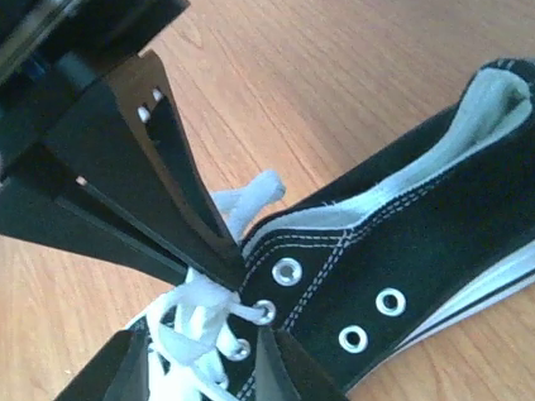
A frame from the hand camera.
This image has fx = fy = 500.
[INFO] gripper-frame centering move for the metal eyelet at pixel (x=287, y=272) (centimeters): right by 3, down by 3
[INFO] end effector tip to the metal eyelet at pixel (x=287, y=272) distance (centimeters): 8
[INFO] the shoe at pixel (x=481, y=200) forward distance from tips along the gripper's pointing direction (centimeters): 7
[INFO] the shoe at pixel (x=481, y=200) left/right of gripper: right
